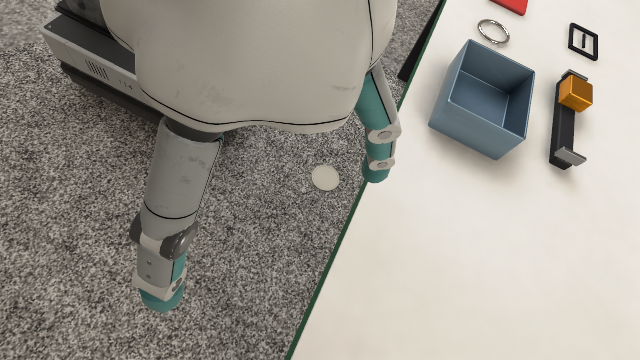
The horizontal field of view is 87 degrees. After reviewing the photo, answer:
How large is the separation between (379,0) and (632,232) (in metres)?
0.514

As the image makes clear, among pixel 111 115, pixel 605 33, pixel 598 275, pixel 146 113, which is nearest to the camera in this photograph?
pixel 598 275

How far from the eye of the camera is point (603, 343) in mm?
349

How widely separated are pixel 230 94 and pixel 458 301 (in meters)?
0.329

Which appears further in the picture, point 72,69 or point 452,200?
point 72,69

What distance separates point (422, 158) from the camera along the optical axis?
0.408m

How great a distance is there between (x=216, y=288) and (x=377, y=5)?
3.350 ft

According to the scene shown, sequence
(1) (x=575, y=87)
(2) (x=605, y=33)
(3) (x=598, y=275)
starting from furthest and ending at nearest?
1. (2) (x=605, y=33)
2. (1) (x=575, y=87)
3. (3) (x=598, y=275)

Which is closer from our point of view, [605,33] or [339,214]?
[605,33]

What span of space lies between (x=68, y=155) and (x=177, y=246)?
3.986ft

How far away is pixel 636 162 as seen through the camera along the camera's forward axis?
490 mm

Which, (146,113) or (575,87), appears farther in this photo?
(146,113)

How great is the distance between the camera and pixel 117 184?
3.507 ft

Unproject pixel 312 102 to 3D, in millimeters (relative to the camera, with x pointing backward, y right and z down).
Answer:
(-93, -2, -21)

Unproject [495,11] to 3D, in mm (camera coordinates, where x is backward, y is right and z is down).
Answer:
(-592, 305, -293)

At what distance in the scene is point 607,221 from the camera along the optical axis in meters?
0.426

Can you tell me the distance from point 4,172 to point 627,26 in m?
1.609

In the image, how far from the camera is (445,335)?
12.51 inches

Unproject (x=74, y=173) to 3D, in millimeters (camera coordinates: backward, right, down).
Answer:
(-1056, -762, -20)

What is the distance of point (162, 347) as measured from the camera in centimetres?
90.0

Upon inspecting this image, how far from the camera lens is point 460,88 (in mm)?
476

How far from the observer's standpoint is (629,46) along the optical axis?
0.637m

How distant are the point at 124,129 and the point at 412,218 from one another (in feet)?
3.680
